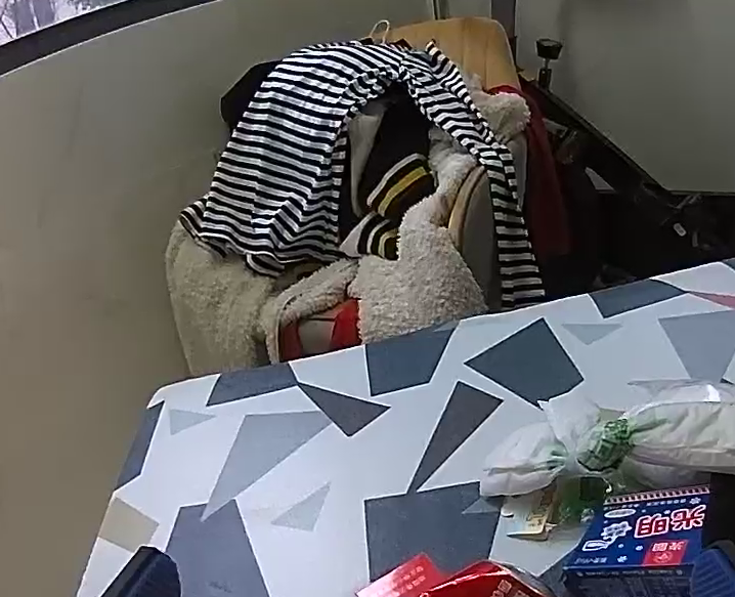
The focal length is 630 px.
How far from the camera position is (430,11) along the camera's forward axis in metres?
1.623

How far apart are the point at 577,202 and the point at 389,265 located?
57.1 centimetres

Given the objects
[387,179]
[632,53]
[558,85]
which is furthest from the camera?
[558,85]

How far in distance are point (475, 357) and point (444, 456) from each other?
0.154 metres

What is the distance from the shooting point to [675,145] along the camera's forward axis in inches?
52.75

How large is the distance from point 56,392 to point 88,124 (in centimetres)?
49.1

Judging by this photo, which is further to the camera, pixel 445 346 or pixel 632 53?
pixel 632 53

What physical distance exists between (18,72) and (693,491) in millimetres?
1139

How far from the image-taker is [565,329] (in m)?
0.654

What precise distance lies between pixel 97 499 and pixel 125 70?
830 millimetres

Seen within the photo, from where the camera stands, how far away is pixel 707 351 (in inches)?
21.34

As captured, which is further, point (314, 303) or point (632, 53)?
point (632, 53)

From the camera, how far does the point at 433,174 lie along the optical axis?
910mm

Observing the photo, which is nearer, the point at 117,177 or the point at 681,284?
the point at 681,284

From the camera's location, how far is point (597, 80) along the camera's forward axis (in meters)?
1.418

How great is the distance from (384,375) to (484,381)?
0.114 m

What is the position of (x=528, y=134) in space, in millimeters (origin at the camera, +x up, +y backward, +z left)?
(287, -1037, -272)

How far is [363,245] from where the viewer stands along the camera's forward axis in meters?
0.969

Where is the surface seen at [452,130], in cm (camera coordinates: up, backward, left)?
(24.7, -89.4, -12.1)

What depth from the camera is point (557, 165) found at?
1.253 m

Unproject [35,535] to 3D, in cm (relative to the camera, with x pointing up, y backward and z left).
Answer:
(-43.5, -104.0, 65.9)

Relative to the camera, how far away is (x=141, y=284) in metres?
1.163

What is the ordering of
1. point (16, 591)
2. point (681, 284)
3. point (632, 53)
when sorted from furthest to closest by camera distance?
1. point (632, 53)
2. point (16, 591)
3. point (681, 284)
